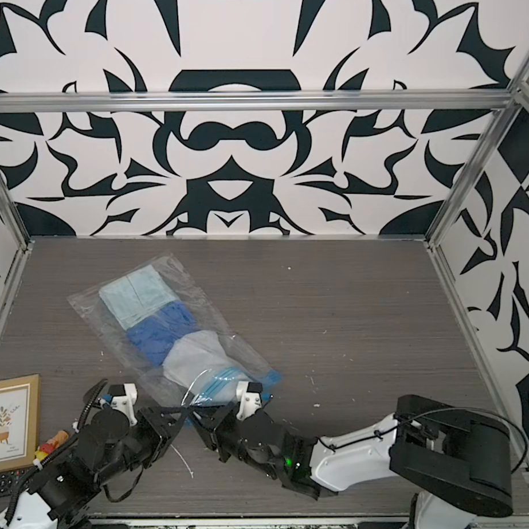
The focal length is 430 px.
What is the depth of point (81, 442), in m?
0.613
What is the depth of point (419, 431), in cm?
52.3
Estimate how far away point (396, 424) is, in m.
0.512
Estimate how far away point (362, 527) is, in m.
0.771
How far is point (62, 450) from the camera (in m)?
0.650
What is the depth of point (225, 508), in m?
0.797
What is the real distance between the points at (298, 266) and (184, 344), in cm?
43.5
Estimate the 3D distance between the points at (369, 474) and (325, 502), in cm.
30.2
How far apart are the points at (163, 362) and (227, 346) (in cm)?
15.6
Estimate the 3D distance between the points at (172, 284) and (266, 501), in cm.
54.1
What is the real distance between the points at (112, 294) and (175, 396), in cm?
35.0
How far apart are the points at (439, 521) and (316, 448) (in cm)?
17.9
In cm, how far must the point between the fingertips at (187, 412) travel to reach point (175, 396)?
3.8
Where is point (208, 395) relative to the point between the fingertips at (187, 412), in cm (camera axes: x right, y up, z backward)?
4.0, 3.0, -0.9
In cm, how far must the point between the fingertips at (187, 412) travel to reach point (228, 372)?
10.7
